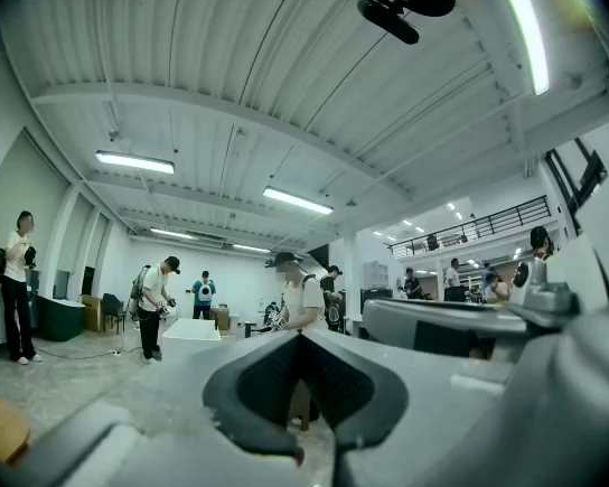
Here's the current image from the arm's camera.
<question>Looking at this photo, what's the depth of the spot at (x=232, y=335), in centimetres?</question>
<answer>I'd say 394.9 centimetres.</answer>
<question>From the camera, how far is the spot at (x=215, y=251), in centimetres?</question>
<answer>Somewhere near 456.1 centimetres.</answer>
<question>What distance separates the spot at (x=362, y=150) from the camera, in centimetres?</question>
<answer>Around 185.8 centimetres.</answer>
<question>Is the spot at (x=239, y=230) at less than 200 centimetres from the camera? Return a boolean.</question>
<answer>False</answer>
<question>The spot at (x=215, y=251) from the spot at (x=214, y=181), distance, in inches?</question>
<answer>My estimate is 108.7 inches.</answer>
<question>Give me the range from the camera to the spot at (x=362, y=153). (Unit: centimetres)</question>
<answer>Looks like 190.9 centimetres.</answer>
